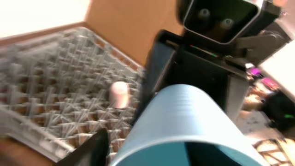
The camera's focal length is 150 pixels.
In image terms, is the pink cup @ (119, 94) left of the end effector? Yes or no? Yes
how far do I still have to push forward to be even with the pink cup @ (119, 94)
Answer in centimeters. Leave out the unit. 37.4
